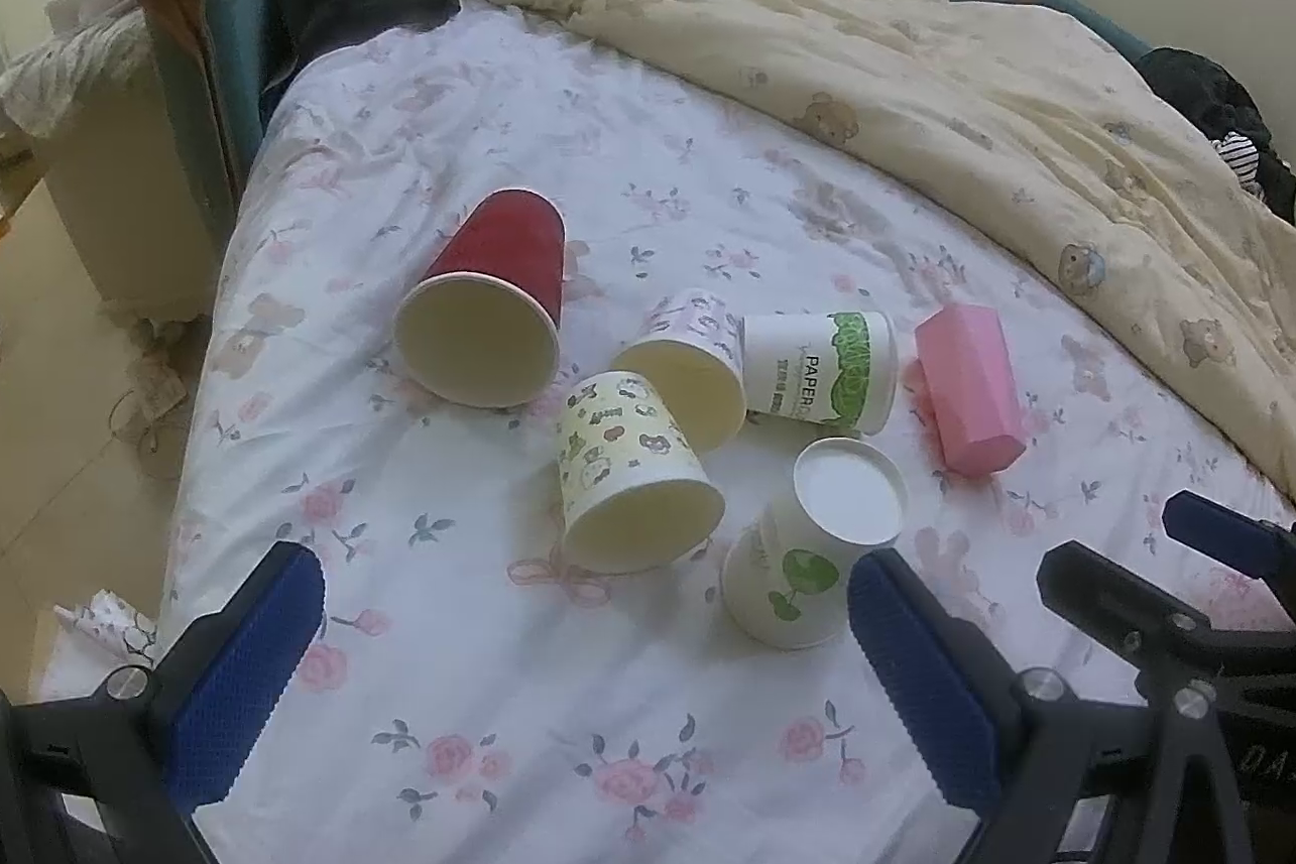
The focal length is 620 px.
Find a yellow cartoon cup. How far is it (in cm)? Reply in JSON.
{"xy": [638, 497], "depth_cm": 23.5}
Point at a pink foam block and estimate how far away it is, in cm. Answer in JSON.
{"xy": [963, 356], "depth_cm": 32.7}
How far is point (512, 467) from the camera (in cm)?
30.7
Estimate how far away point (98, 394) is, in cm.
86.4
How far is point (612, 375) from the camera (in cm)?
28.2
